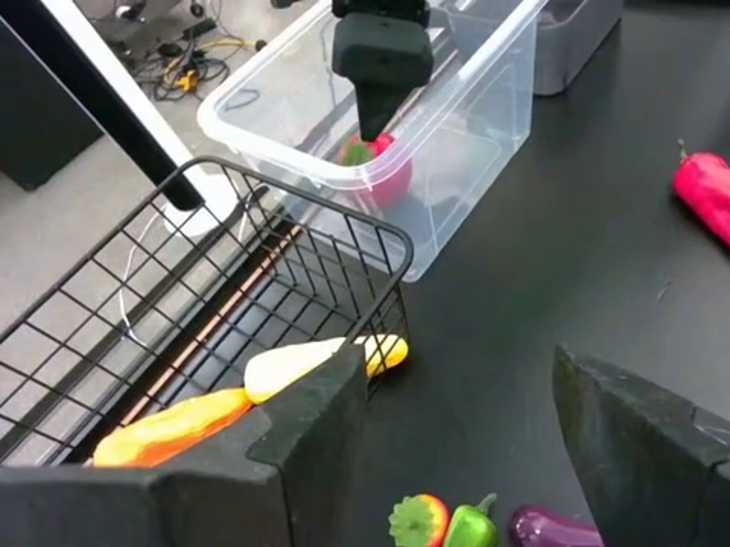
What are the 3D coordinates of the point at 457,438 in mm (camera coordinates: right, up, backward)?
(64, -114, -334)

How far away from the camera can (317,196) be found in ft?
1.06

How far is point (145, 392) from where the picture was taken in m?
0.43

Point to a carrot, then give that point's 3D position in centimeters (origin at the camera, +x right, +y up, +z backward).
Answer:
[169, 429], at (-14.0, -11.3, -36.9)

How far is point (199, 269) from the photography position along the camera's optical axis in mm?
481

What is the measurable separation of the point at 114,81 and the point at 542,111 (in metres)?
1.39

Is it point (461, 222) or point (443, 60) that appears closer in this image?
point (461, 222)

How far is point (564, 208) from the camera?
415 mm

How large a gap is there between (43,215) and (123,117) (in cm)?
95.8

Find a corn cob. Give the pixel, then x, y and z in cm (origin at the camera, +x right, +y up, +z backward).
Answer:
[285,365], at (-5.7, -6.7, -36.4)

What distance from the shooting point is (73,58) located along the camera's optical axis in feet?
4.57

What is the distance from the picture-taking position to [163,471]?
1.47 inches

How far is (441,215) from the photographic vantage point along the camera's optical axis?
15.73 inches

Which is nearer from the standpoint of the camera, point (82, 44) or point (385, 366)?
point (385, 366)

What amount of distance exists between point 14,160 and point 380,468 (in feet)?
8.48

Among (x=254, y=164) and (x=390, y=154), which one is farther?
(x=254, y=164)

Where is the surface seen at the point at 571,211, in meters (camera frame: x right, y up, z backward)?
(0.179, 0.054, -0.412)

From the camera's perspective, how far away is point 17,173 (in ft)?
7.70

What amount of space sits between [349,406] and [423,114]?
0.843 ft

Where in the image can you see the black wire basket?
(306,249)
